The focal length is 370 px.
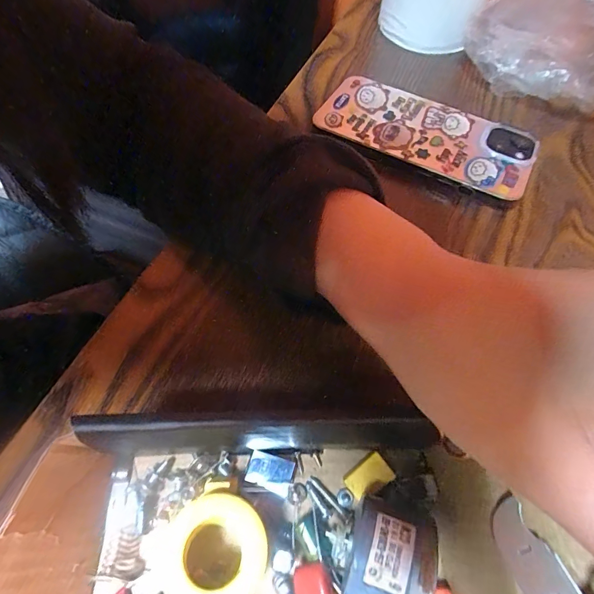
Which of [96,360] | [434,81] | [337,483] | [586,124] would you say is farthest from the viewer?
[434,81]

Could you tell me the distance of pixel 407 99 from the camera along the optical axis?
0.258 m

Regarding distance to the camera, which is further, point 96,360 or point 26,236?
point 26,236

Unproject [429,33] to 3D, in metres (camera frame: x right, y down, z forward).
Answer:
(0.127, -0.253, 0.358)

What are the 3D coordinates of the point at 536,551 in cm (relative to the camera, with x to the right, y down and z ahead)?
(6.5, 6.9, 10.1)

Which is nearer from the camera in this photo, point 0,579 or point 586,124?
point 0,579

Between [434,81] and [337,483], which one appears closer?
[337,483]

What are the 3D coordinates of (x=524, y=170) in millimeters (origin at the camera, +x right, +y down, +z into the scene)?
(139, -78, 227)

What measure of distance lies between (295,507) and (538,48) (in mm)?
300

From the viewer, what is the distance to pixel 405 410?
0.519 feet

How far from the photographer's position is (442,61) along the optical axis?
0.307 metres

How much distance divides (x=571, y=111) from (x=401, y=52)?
14.7 centimetres

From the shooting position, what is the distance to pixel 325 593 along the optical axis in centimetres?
12.3

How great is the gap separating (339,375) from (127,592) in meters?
0.111

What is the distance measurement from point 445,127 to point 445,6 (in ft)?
0.366

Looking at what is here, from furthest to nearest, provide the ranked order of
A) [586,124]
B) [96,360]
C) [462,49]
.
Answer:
[462,49] > [586,124] > [96,360]

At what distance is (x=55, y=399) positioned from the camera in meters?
0.166

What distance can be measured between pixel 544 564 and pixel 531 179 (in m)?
0.207

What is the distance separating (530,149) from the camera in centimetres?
23.3

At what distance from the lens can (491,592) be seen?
111 mm

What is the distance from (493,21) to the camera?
0.817 ft

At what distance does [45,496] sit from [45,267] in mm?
467

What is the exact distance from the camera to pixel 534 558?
0.101 metres
